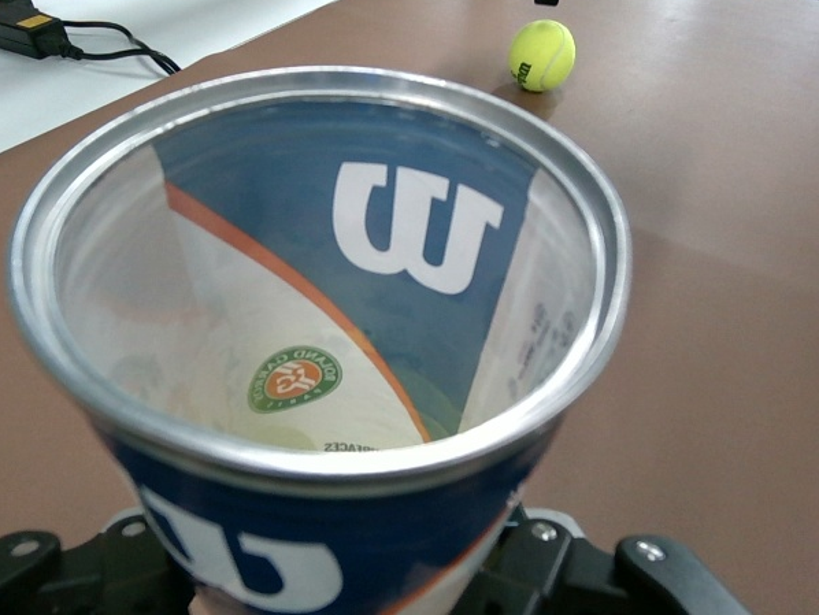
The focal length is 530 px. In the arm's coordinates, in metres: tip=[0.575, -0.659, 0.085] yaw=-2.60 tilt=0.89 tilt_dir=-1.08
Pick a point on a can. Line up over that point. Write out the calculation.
Can: pixel (323, 293)
Spot straight below the gripper: (350, 582)
Gap right in the picture ≈ -0.008 m
Gap up in the picture ≈ 0.024 m
Picture right, in the arm's axes = (cos(yaw), sin(yaw)) = (cos(-2.60), sin(-2.60)) = (-0.857, -0.516)
Picture up, in the arm's axes = (-sin(yaw), cos(yaw)) = (0.516, -0.857)
Move = gap right × picture right + gap up × picture up = -0.008 × (-0.857, -0.516) + 0.024 × (0.516, -0.857) = (0.019, -0.016) m
New position = tip + move = (0.575, -0.659) + (0.019, -0.016) = (0.594, -0.675) m
Length of the move = √(0.019² + (-0.016)²) = 0.025 m
Lined up already (within 0.02 m)? 0.025 ≥ 0.02, so no
